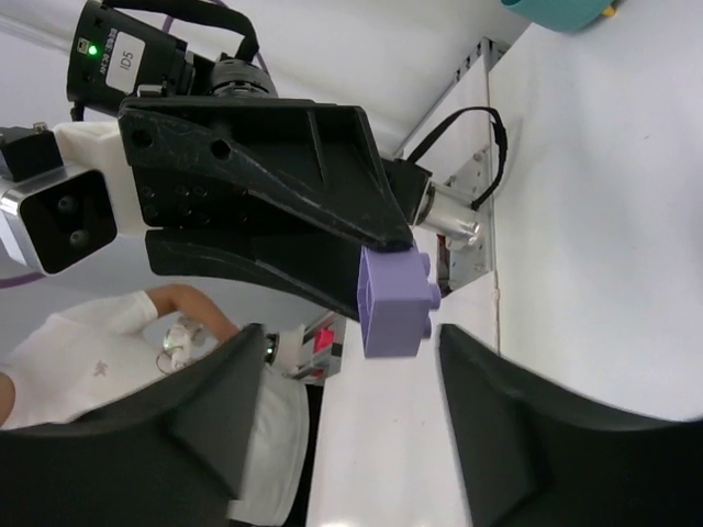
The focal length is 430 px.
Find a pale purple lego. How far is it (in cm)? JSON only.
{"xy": [397, 299], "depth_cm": 13.8}
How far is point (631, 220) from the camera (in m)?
0.374
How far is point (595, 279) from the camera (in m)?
0.393
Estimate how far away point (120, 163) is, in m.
0.203
